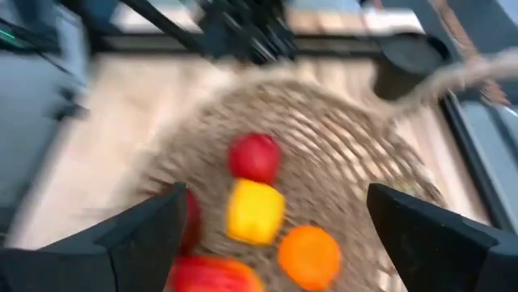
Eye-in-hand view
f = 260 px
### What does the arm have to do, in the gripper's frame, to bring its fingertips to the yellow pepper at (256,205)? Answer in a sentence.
Along the gripper's own axes, the yellow pepper at (256,205) is offset from the fingertips by 1.2 cm left, 12.9 cm down and 18.9 cm forward.

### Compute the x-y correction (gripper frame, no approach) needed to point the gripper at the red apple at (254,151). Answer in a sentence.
In gripper coordinates, pointing the fingers straight at the red apple at (254,151) calls for a shift of 1.4 cm left and 7.7 cm down.

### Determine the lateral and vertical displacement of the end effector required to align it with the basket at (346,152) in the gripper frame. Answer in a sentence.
To center the basket at (346,152) on the tool axis, the gripper moves 10.5 cm right and 7.1 cm down.

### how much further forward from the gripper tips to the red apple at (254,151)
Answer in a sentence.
The remaining forward travel before the fingers are even with the red apple at (254,151) is 24.2 cm.

